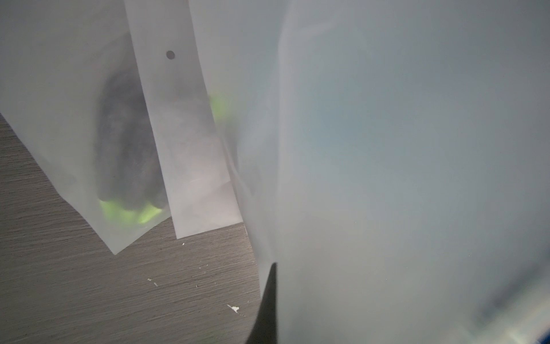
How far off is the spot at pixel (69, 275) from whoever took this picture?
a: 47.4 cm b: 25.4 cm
b: 25.4 cm
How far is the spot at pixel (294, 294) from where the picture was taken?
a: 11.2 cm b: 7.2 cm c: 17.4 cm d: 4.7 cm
b: 7.2 cm
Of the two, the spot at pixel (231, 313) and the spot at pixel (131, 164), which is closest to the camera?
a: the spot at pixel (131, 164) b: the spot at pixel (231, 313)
a: the spot at pixel (131, 164)
